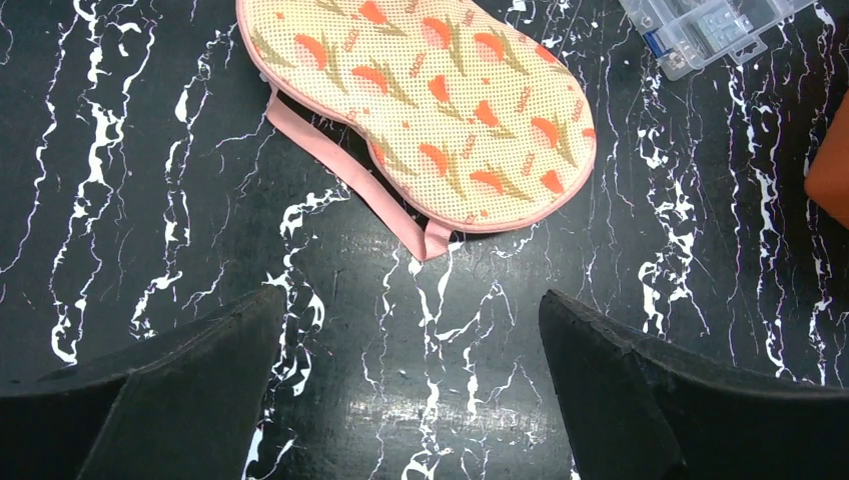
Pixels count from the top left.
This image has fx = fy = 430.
Query: Give a pixel on the pink strap, and its distance along the optical axis in centimetres.
Result: [330, 150], 35.9 cm
Query: Operator check: the flat tulip-print pouch located at [431, 100] left or right of TCP?
Result: right
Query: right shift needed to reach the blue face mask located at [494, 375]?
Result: I can't answer that: there isn't a blue face mask in the photo.
